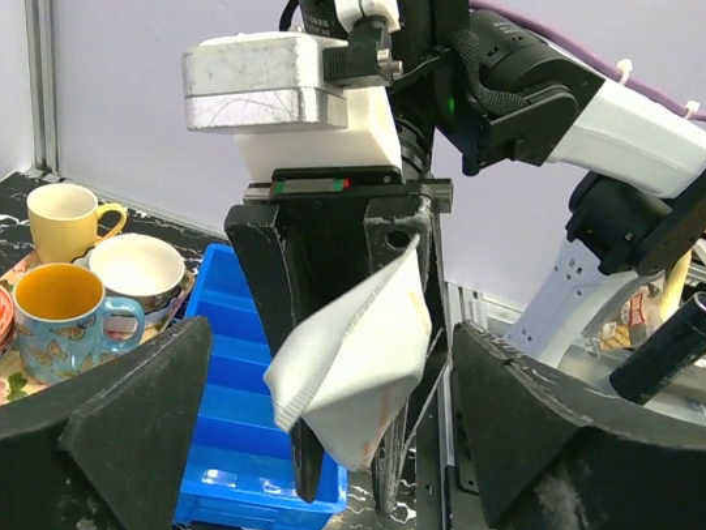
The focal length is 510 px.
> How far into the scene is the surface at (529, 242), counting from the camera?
Around 90.1 centimetres.
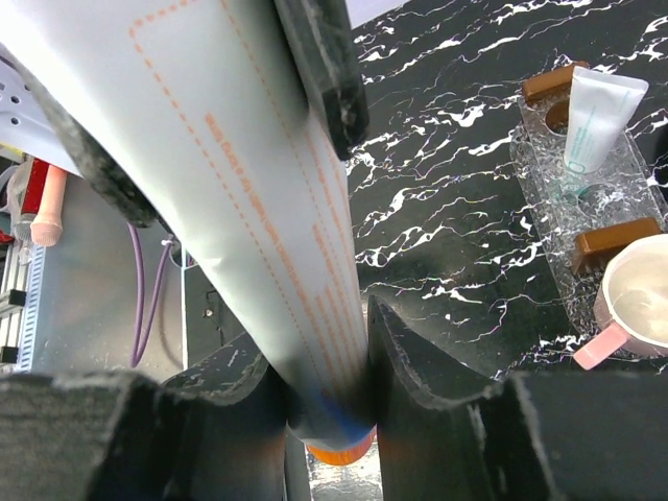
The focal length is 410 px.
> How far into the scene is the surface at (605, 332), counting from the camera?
Around 30.2 centimetres.
